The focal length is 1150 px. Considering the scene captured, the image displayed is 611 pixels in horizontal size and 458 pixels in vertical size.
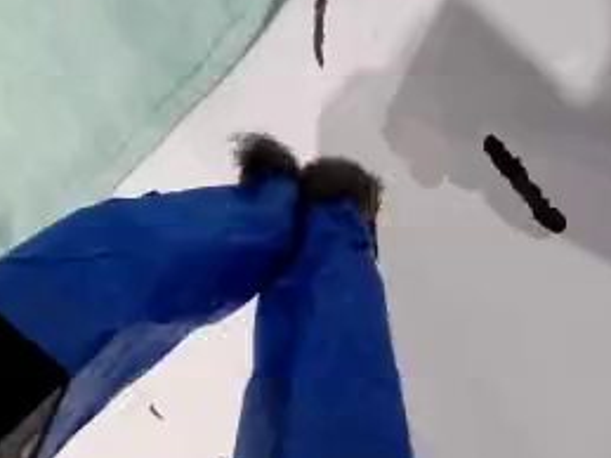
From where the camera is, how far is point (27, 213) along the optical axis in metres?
0.221

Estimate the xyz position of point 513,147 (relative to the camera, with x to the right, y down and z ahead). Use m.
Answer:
(0.025, -0.010, 0.143)

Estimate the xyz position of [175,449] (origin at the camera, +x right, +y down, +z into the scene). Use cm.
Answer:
(-2.3, 3.9, 20.2)

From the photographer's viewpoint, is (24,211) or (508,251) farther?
(24,211)

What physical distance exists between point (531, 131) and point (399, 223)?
0.024m

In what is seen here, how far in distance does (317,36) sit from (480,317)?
0.147 feet

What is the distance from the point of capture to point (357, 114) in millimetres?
159

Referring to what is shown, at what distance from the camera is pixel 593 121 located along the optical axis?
0.443ft

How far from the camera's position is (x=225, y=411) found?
0.626 feet

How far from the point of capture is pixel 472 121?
14.7 centimetres

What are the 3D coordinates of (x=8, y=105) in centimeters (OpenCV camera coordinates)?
(-5.6, -2.3, 21.8)

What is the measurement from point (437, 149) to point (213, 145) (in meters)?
0.043

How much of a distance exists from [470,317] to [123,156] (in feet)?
0.238

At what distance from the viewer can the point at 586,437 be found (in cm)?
14.3

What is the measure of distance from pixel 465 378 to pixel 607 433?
21 mm

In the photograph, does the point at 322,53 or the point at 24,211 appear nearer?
the point at 322,53

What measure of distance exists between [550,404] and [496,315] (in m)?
0.013

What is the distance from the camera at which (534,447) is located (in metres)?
0.148

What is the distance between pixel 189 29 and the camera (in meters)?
0.177

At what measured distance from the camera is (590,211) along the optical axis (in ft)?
0.450
